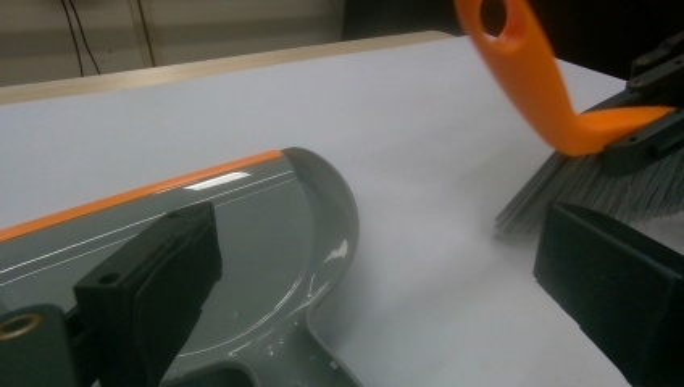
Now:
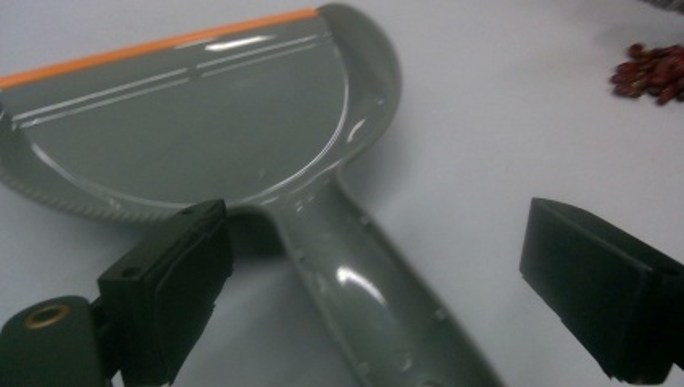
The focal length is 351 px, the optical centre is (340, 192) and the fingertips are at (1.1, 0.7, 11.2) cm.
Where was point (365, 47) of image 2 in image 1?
[326, 183]
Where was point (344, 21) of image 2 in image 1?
[304, 161]
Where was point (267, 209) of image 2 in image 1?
[240, 358]
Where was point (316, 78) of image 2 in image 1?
[286, 213]
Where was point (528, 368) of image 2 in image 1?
out of view
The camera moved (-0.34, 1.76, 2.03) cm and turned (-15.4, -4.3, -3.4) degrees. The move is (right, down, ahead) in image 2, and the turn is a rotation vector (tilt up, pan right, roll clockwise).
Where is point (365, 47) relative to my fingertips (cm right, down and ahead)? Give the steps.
Same point in image 1: (326, 183)
Lens distortion: small
Corrected for the turn = (326, 183) rotated by (15.4, 4.3, 3.4) degrees = (356, 86)
Disparity in y = 86 − 47 = 39 px
Pixels from centre = 86 − 192 = -106 px
Depth = (focal length × move down − pixels from centre × move ahead) ÷ disparity = (351 × 1.76 − (-106) × 2.03) ÷ 39 = (617.76 − (-215.18)) ÷ 39 = 832.94 ÷ 39 = 21.4 cm
Right of the camera = (x − centre x) × depth ÷ focal length = (365 − 340) × 21.4 ÷ 351 = 1.5 cm
Down from the camera = (y − centre y) × depth ÷ focal length = (47 − 192) × 21.4 ÷ 351 = -8.8 cm
Offset = (right, down, depth) − fingertips = (1.5, -8.8, 21.4) − (1.1, 0.7, 11.2) = (0.4, -9.5, 10.2) cm
If I closed now, would that point be between the fingertips? no
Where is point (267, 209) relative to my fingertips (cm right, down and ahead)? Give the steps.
Same point in image 1: (240, 358)
Lens distortion: small
Corrected for the turn = (240, 358) rotated by (15.4, 4.3, 3.4) degrees = (269, 247)
Disparity in y = 247 − 209 = 38 px
Pixels from centre = 247 − 192 = 55 px
Depth = (focal length × move down − pixels from centre × move ahead) ÷ disparity = (351 × 1.76 − 55 × 2.03) ÷ 38 = (617.76 − 111.65) ÷ 38 = 506.11 ÷ 38 = 13.3 cm
Right of the camera = (x − centre x) × depth ÷ focal length = (267 − 340) × 13.3 ÷ 351 = -2.8 cm
Down from the camera = (y − centre y) × depth ÷ focal length = (209 − 192) × 13.3 ÷ 351 = 0.6 cm
Offset = (right, down, depth) − fingertips = (-2.8, 0.6, 13.3) − (1.1, 0.7, 11.2) = (-3.9, -0.1, 2.1) cm
If I closed now, would that point be between the fingertips? no
